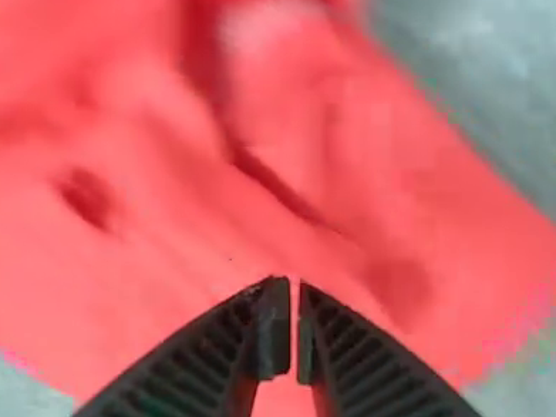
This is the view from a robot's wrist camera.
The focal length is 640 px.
**Question:** What is the depth value of the folded red shirt near 138,121, in millimeters? Tell me briefly.
**Answer:** Estimated at 175 mm.

**Question:** how far behind pixel 477,413, depth-wise, is pixel 327,345, in millimeters? Tell me briefly.
**Answer:** Pixel 327,345 is farther by 24 mm.

**Question:** I need to know which is nearer the camera, pixel 445,309 or pixel 386,357. Tell me briefly.
**Answer:** Pixel 386,357, I think.

**Question:** camera to pixel 202,406 longer than camera to pixel 43,145? Return a boolean.
**Answer:** False

**Question:** Is pixel 93,212 less than 90 mm away from where the picture was taken? Return a boolean.
**Answer:** False

**Question:** Measure pixel 477,413 to the folded red shirt near 138,121, straight line. Measure in millimeters. Tell me briefly.
**Answer:** About 118 mm.

**Question:** How far does pixel 386,357 sit from pixel 43,145, in millimeters? Tell me briefly.
**Answer:** Estimated: 115 mm.

